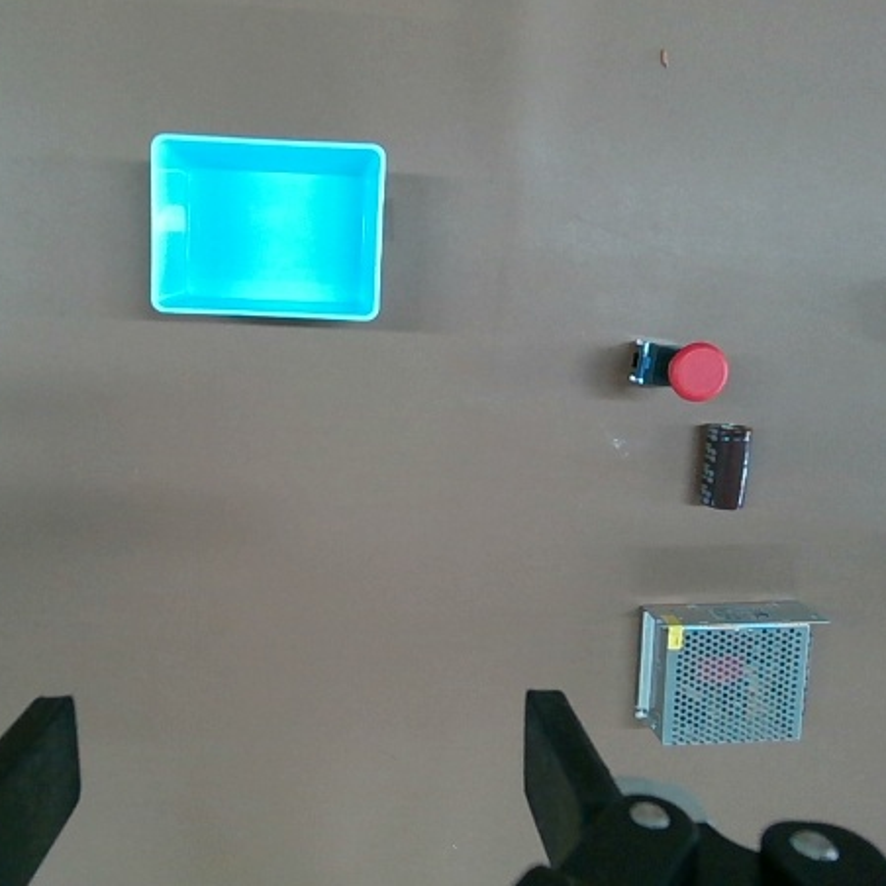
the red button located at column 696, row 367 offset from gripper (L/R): Right 9.1 inches
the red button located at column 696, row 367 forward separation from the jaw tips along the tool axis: 13.0 inches
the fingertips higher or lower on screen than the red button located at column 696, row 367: Lower
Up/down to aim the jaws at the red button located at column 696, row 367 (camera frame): Up
